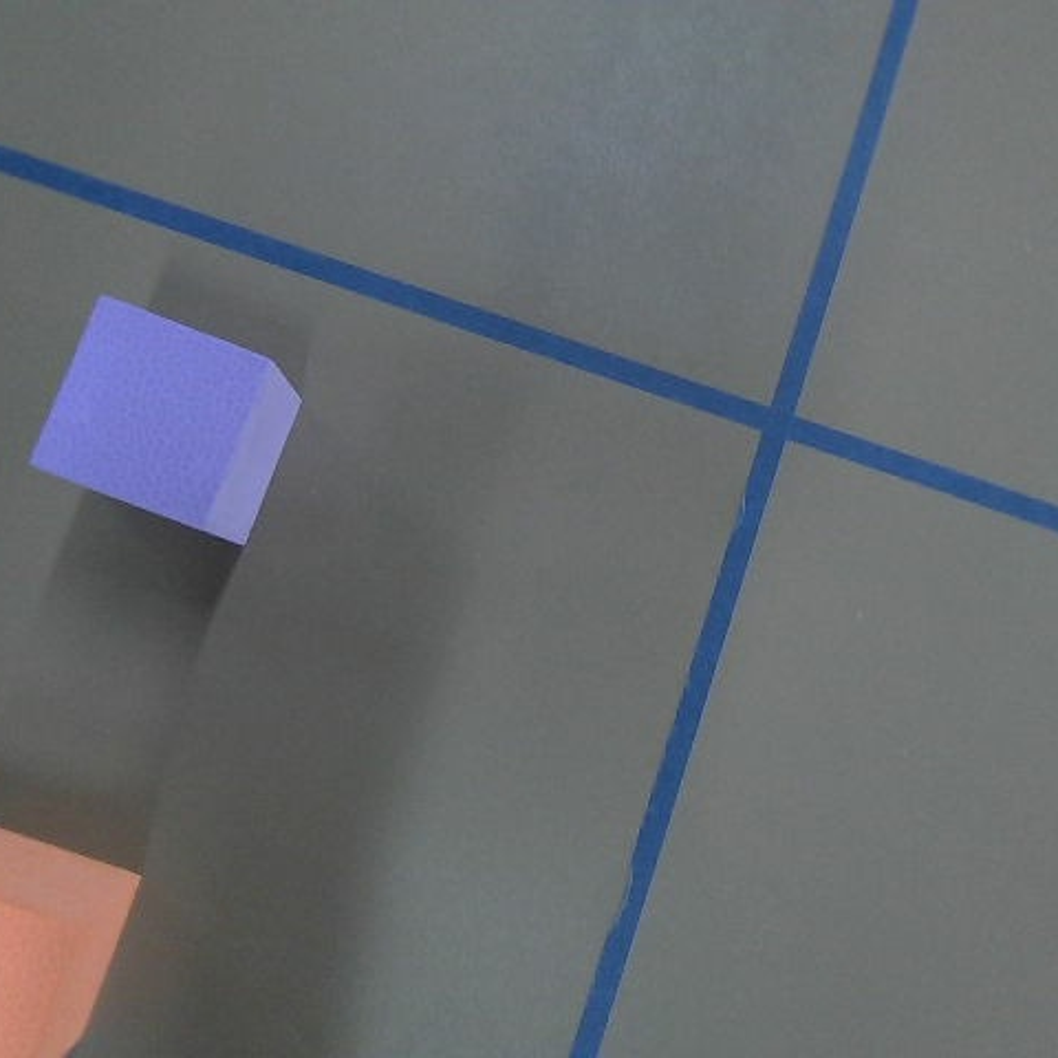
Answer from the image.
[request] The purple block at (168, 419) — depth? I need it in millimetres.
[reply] around 335 millimetres
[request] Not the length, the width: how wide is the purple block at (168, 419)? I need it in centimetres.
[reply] around 8 centimetres
